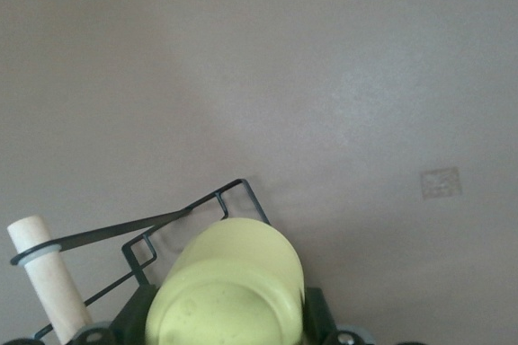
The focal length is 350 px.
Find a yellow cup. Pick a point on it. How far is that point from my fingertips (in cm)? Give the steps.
Where the fingertips would meet: at (232, 302), depth ≈ 16.4 cm
Yellow cup: at (224, 329), depth ≈ 12.2 cm
Forward = object depth − fingertip depth = 12.2 − 16.4 = -4.2 cm
Right of the fingertips ≈ 0.0 cm
Down from the fingertips ≈ -0.6 cm
Distance = √(forward² + right² + down²) = √((-4.2)² + 0.0² + (-0.6)²) = 4.2 cm
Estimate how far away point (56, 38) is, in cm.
34.5
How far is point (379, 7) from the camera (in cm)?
29.0
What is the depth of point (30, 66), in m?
0.35
